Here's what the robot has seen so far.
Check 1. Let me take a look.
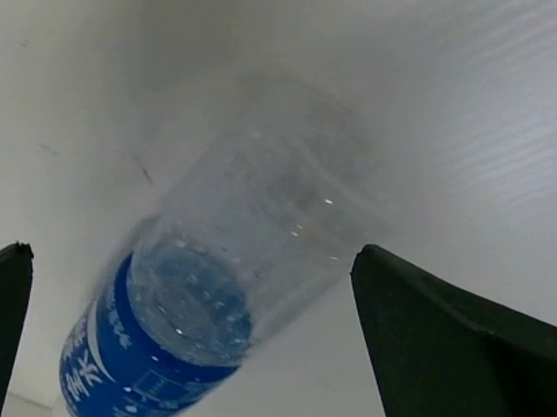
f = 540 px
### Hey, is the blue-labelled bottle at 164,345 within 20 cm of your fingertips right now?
yes

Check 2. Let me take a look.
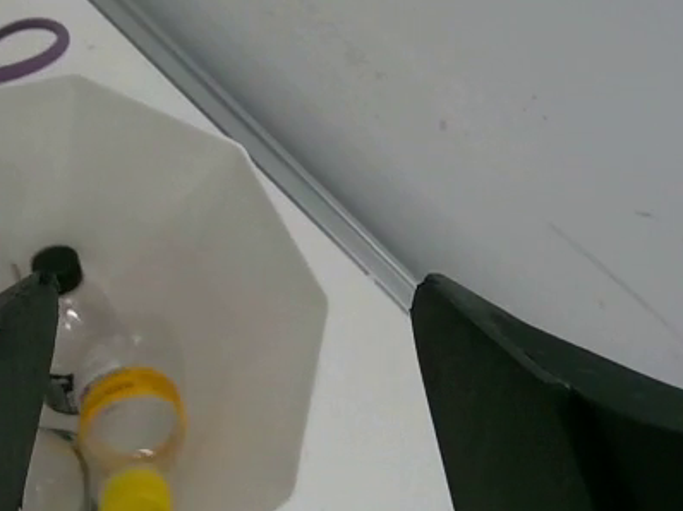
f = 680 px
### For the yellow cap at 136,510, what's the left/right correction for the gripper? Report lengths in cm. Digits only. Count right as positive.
-4.5

